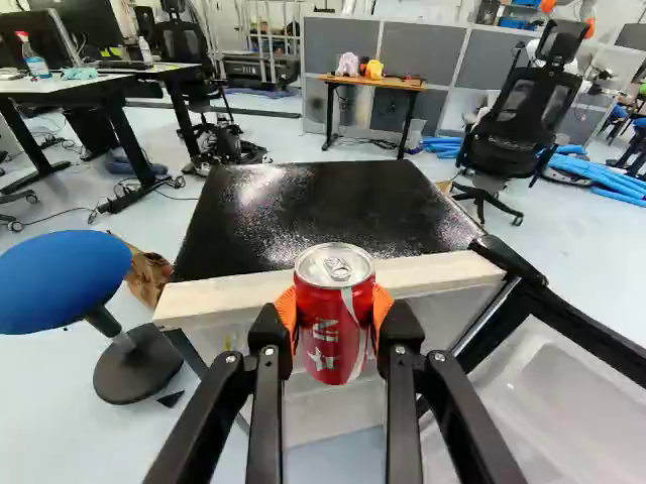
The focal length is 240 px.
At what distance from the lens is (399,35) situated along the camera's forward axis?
239.8 centimetres

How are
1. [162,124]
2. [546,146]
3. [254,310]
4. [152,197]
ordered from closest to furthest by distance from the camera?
[254,310]
[546,146]
[152,197]
[162,124]

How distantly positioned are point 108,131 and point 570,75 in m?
3.856

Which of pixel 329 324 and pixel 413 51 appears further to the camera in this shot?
pixel 413 51

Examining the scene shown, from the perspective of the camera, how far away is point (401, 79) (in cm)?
250.7

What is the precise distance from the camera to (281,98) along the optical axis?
14.795 feet

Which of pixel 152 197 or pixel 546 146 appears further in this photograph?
pixel 152 197

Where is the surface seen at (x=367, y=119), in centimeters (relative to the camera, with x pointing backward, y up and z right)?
(-290.6, 161.1, 41.5)

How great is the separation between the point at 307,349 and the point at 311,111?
11.163ft

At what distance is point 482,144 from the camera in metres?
1.652

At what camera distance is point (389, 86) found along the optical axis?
7.440 ft

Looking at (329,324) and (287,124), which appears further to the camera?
(287,124)

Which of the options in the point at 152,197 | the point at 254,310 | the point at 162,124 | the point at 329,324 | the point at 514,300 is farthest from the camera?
the point at 162,124

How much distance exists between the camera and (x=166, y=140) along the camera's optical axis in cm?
276.5

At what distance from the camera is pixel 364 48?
2.507 metres

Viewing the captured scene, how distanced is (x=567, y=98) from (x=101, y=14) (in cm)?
283.6

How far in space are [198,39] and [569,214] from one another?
3.563m

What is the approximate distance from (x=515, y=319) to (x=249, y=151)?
244.0 centimetres

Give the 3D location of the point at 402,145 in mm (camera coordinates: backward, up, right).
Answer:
(-2677, 1191, 763)

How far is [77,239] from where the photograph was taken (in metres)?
0.613

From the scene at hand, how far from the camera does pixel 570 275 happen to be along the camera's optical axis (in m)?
1.503

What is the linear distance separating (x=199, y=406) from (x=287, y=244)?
255mm

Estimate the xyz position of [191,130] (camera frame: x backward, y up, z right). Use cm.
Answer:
(-206.0, 105.5, -122.8)
